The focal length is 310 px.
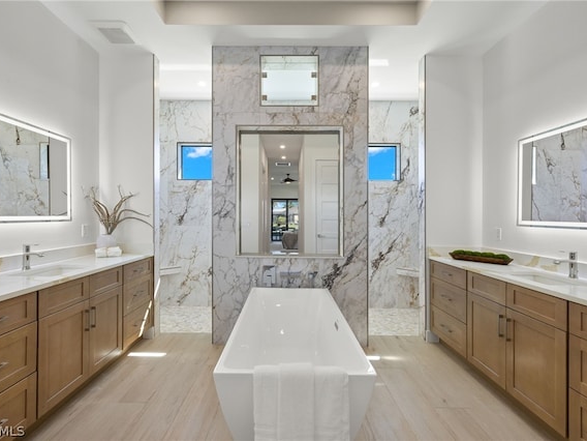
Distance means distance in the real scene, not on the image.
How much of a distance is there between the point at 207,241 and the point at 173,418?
271 centimetres

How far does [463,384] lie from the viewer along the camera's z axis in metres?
2.48

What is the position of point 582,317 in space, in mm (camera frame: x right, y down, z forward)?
(1464, 491, 1654)

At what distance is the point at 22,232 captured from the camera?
89.5 inches

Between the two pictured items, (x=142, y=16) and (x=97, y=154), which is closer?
(x=142, y=16)

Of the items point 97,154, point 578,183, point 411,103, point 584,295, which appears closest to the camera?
point 584,295

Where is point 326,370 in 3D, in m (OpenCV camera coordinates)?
(0.14, 0.67, 1.43)

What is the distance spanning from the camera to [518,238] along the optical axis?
2.86 m

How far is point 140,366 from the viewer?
2.66m

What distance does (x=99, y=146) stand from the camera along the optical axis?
10.7ft

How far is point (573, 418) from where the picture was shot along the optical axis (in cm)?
168

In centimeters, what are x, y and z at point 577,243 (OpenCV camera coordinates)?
(199, 16, 229)

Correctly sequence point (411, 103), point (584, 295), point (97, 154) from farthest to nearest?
point (411, 103) > point (97, 154) > point (584, 295)

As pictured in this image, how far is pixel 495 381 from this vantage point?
2.30 meters

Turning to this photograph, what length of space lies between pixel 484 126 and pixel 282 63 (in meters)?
2.20

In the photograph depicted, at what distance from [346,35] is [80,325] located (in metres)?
3.27

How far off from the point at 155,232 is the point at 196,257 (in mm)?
1268

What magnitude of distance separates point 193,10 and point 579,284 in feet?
11.9

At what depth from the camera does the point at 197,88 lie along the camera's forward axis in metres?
4.09

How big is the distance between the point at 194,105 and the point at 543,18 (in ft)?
12.9

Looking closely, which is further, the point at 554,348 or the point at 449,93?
the point at 449,93

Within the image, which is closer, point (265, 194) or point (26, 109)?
point (26, 109)

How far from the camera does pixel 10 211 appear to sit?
217 centimetres
